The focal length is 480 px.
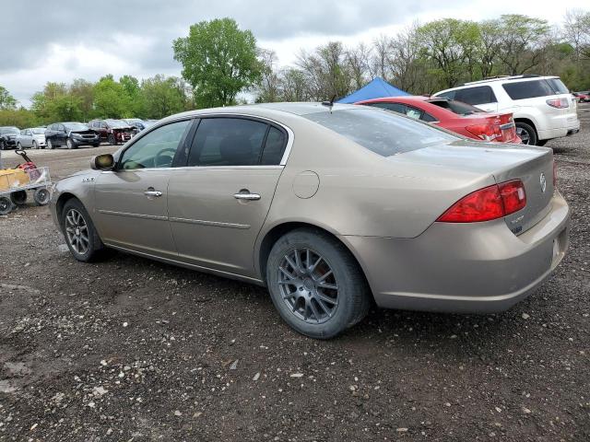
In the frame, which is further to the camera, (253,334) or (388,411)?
(253,334)

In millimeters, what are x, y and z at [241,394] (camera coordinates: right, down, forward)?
(-286, 937, 2588)

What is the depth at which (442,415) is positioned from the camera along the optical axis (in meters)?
2.31

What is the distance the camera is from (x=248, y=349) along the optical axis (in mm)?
3041

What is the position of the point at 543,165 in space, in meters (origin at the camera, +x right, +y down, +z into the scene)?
(1.50, -0.34, 2.90)

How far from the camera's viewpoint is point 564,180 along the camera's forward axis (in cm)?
717

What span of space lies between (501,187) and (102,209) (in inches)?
136

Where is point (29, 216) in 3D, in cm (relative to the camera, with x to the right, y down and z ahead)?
(-440, -7, 793)

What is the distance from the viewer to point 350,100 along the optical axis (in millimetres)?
16219

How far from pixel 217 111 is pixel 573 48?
69853 millimetres

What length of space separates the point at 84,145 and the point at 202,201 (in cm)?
2885

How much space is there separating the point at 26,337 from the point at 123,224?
1.22 m

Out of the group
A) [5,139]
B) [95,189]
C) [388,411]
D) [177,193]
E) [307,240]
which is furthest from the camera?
[5,139]

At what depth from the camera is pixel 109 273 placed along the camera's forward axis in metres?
4.61

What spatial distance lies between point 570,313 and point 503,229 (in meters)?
1.19

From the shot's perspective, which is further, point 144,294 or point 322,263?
point 144,294

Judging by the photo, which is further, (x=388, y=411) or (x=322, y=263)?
(x=322, y=263)

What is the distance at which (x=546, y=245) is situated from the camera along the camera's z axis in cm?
268

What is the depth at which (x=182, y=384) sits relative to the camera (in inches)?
107

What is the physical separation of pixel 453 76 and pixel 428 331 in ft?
196

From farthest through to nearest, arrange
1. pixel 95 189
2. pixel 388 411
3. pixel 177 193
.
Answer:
pixel 95 189
pixel 177 193
pixel 388 411

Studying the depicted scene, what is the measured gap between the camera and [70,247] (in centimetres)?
503

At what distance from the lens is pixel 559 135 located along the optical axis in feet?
32.2
